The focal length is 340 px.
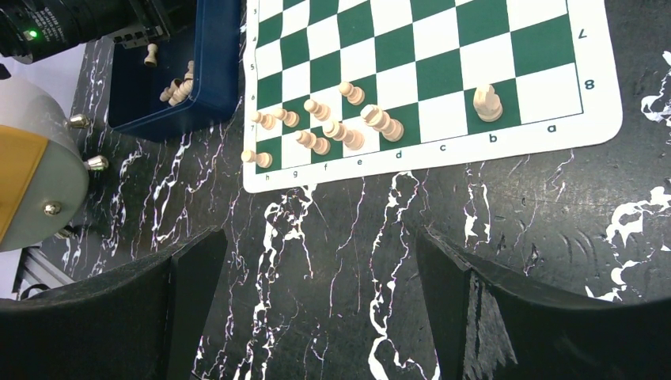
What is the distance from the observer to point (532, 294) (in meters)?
0.074

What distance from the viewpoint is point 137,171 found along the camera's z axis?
1.673 feet

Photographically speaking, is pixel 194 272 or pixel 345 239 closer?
pixel 194 272

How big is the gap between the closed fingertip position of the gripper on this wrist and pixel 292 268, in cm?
20.0

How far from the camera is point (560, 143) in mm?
231

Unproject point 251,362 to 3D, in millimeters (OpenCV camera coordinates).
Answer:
(-87, 174, 350)

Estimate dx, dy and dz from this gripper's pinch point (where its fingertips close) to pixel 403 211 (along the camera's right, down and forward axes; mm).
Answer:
(63, -3, 135)

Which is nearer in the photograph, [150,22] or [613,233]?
[613,233]

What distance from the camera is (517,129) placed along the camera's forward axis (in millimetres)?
246

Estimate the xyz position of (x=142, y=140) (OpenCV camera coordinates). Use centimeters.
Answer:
(-29.0, -8.0, 51.2)

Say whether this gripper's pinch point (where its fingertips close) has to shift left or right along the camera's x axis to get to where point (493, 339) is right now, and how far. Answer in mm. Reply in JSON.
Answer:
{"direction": "right", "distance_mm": 44}

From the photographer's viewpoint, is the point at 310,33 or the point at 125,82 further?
the point at 125,82

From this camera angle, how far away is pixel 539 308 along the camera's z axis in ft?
0.199

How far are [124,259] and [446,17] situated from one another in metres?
0.518

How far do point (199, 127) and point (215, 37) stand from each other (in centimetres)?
11.1

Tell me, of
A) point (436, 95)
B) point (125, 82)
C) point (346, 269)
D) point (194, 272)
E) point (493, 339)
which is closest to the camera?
point (493, 339)

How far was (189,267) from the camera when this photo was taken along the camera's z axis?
0.373 feet

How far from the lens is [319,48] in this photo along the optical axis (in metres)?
0.351

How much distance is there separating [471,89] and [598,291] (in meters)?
0.163

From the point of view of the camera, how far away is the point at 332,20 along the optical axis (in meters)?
0.346

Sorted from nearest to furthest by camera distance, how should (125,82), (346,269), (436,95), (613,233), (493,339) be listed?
(493,339), (613,233), (436,95), (346,269), (125,82)

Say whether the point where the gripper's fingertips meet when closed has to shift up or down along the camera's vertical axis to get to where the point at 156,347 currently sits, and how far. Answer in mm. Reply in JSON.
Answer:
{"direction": "down", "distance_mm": 24}

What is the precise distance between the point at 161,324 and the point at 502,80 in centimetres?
26.5

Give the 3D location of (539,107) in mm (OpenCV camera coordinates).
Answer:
(143, -61, 240)

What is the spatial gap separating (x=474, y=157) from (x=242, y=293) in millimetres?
268

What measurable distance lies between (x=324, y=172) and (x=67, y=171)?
41.8 cm

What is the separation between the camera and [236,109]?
408 millimetres
